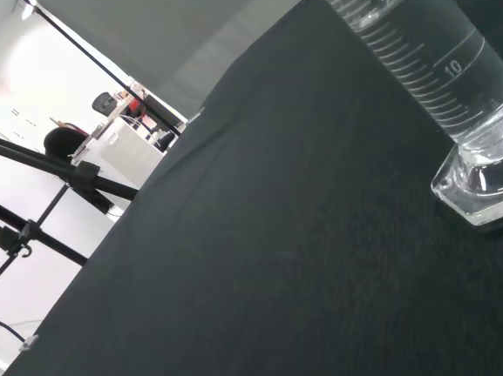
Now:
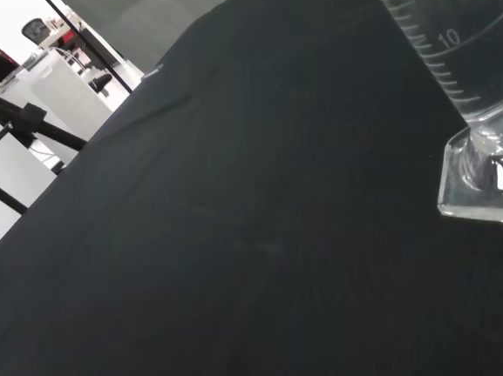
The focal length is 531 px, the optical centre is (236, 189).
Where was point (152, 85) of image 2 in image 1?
[195, 127]
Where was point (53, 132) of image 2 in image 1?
[108, 185]
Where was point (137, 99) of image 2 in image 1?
[182, 142]
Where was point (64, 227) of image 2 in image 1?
[115, 271]
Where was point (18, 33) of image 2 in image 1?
[90, 109]
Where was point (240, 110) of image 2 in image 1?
[269, 131]
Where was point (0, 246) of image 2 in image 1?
[63, 299]
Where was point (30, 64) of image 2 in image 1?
[98, 133]
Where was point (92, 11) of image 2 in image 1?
[148, 75]
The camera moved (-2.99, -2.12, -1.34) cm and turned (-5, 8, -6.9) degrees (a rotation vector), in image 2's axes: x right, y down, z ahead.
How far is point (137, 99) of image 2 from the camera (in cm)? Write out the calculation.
Match in image 1: (182, 142)
Lens distortion: small
Without the rotation = (182, 142) rotated by (5, -8, 6.9) degrees = (114, 82)
Parallax in x = 114 - 137 = -23 px
Pixels from centre = 114 - 236 = -122 px
Depth = (focal length * move right - pixels from centre * move ahead) / parallax = (531 * (-2.99) - (-122) * (-1.34)) / (-23) = (-1587.69 - 163.48) / (-23) = -1751.17 / (-23) = 76.1 cm
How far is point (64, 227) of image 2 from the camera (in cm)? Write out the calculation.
Match in image 1: (115, 271)
Lens distortion: small
Without the rotation = (115, 271) rotated by (5, -8, 6.9) degrees = (29, 206)
Parallax in x = 29 - 64 = -35 px
Pixels from centre = 29 - 236 = -207 px
Depth = (focal length * move right - pixels from centre * move ahead) / parallax = (531 * (-2.99) - (-207) * (-1.34)) / (-35) = (-1587.69 - 277.38) / (-35) = -1865.07 / (-35) = 53.3 cm
